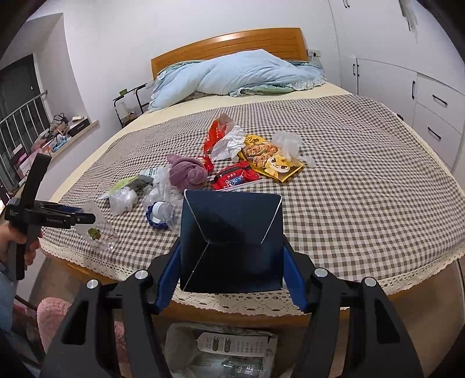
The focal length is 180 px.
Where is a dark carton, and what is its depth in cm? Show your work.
Location: (230, 241)
Opposite edges: (179, 241), (284, 243)
Apparent span = √((284 − 179)² + (243 − 241)²) = 105 px
Physical span ≈ 6.4 cm
Distance = focal length × physical span ÷ apparent span = 180 × 6.4 ÷ 105 = 11.0 cm
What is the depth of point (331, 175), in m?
0.32
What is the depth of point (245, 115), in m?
0.70
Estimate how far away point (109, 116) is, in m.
1.65
